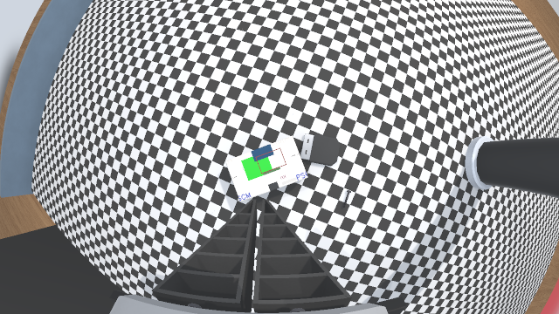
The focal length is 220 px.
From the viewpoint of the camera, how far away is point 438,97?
0.264 m

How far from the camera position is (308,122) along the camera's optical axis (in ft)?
0.901

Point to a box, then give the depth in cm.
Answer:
(266, 168), 24.5 cm

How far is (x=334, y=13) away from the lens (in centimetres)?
27.4

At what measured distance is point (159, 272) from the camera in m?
0.285

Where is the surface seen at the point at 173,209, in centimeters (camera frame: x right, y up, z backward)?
(-15.6, -7.8, -28.4)

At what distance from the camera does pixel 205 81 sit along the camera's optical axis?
283 mm

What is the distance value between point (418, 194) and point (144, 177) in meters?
0.413

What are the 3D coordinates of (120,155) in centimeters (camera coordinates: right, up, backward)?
(-26.3, 0.2, -29.1)

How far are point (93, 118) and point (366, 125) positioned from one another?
1.540ft

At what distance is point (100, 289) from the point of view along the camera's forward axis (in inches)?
14.37

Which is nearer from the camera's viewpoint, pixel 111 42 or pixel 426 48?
pixel 426 48

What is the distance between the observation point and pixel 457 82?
261 mm

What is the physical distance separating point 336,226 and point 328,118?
0.473ft

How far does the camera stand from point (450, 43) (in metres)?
0.262

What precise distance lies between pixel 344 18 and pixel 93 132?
1.567 ft

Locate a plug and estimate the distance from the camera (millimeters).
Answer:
[320, 149], 266 millimeters
